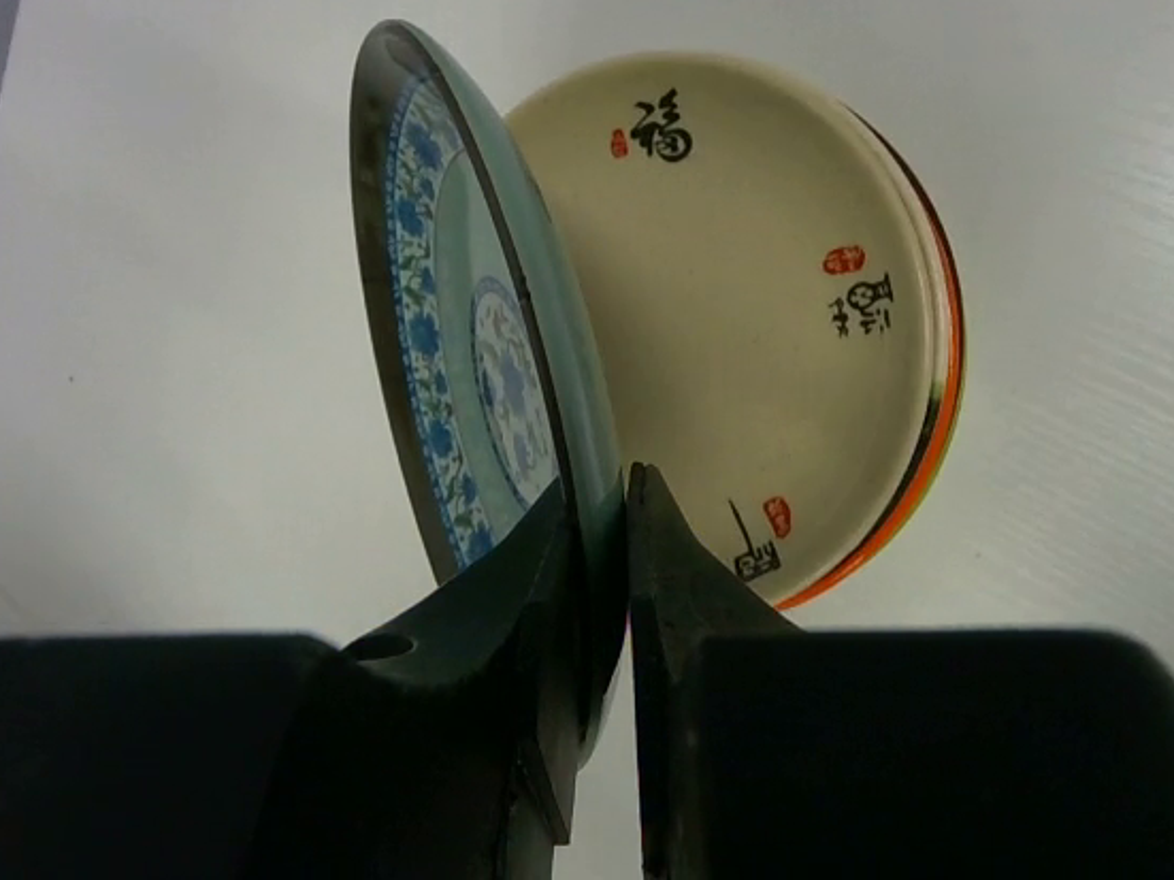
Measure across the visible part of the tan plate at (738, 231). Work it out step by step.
Physical size ≈ 13.5 cm
Edges: (675, 54), (847, 558)
Size in pixels = √((847 - 675)² + (558 - 54)²) = 533 px
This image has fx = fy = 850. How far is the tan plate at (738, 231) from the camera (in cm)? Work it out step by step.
Depth = focal length × physical size / size in pixels = 850 × 13.5 / 533 = 21.5 cm
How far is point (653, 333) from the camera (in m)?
0.235
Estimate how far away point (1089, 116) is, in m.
0.218
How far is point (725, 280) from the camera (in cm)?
22.5
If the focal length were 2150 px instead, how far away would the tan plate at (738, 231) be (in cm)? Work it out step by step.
Depth = focal length × physical size / size in pixels = 2150 × 13.5 / 533 = 54.5 cm
